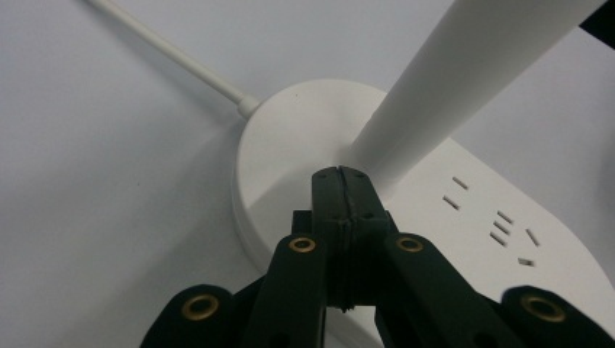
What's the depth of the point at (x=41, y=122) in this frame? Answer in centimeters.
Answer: 13.2 centimeters
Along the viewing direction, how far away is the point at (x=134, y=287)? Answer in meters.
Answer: 0.114 meters
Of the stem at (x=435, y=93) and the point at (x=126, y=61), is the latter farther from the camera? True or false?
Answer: true
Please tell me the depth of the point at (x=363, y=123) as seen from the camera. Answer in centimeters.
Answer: 13.9 centimeters
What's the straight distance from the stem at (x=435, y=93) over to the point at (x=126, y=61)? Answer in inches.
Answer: 5.9 inches
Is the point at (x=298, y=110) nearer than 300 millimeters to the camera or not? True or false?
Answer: true
